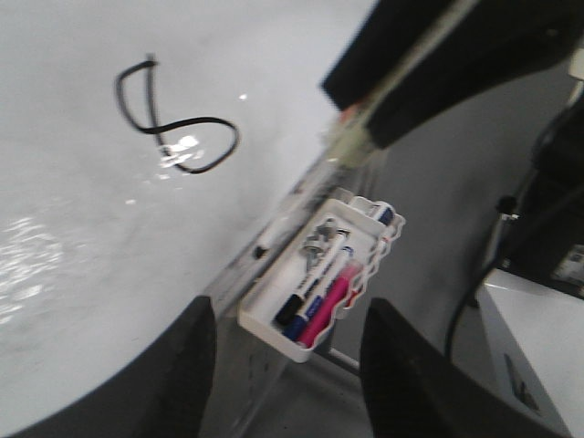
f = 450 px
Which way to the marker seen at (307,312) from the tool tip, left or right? right
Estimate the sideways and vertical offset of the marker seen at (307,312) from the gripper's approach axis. 1.9 cm to the right, 19.5 cm down
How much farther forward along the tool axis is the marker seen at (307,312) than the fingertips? 29.2 cm
